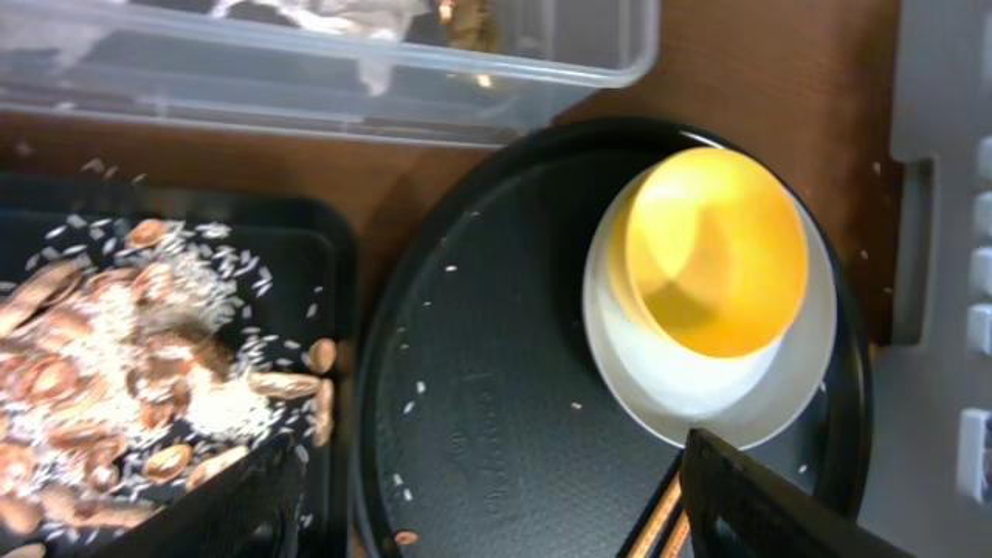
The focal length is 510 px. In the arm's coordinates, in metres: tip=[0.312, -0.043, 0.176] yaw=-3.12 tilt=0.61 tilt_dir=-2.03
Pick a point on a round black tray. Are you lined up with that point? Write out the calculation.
Round black tray: at (512, 467)
Going straight down, the gripper lands at: (387, 366)
Error right in the image: about 0.075 m
Error up in the image: about -0.061 m
Image right, in the arm's axes = (cos(yaw), sin(yaw)) = (cos(-3.12), sin(-3.12)) = (-1.000, -0.022)
Image up, in the arm's axes = (-sin(yaw), cos(yaw)) = (0.022, -1.000)
Move = error right * image right + error up * image up = 0.075 * (-1.000, -0.022) + (-0.061) * (0.022, -1.000) = (-0.076, 0.059) m
Goal = tip + move = (0.312, -0.043) + (-0.076, 0.059) = (0.236, 0.016) m
Length of the move = sqrt((-0.076)^2 + 0.059^2) = 0.096 m
Lined up (within 0.02 m)? 0.096 >= 0.02, so no
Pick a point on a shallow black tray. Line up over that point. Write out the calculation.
Shallow black tray: at (290, 231)
Going straight down, the gripper lands at: (387, 366)
Error right in the image: about -0.051 m
Error up in the image: about 0.071 m
Image right, in the arm's axes = (cos(yaw), sin(yaw)) = (cos(-3.12), sin(-3.12)) = (-1.000, -0.022)
Image up, in the arm's axes = (-sin(yaw), cos(yaw)) = (0.022, -1.000)
Move = error right * image right + error up * image up = -0.051 * (-1.000, -0.022) + 0.071 * (0.022, -1.000) = (0.053, -0.070) m
Goal = tip + move = (0.312, -0.043) + (0.053, -0.070) = (0.365, -0.113) m
Length of the move = sqrt(0.053^2 + (-0.070)^2) = 0.088 m
Already lined up (within 0.02 m)? 0.088 >= 0.02, so no
